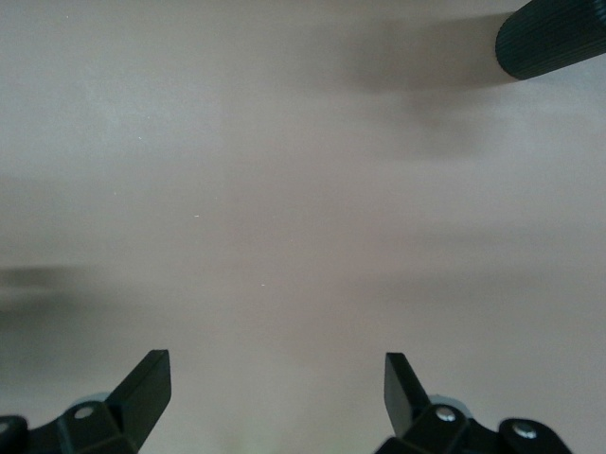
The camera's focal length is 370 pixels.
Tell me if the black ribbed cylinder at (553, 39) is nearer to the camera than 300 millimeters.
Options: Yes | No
No
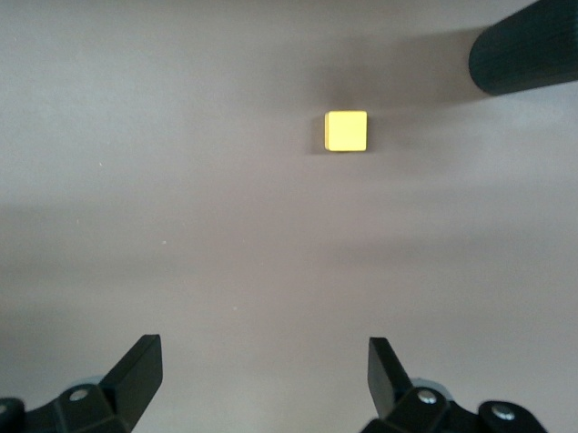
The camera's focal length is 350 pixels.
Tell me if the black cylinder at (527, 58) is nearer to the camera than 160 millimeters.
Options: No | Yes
No
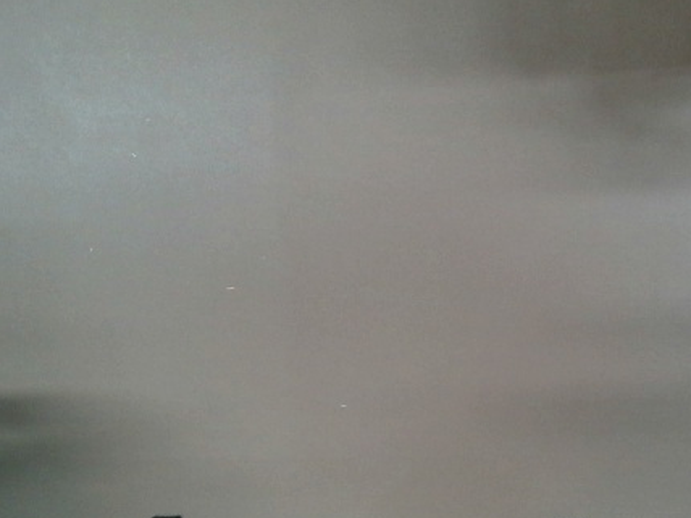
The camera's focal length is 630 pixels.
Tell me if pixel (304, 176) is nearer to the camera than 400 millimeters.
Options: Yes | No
No
